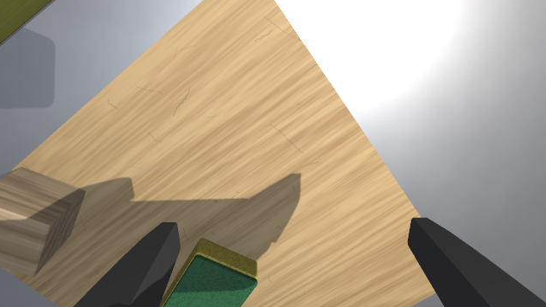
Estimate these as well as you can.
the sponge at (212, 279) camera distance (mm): 275
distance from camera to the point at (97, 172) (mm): 263
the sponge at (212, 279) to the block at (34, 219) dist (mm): 144
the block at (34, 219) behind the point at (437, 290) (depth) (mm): 99
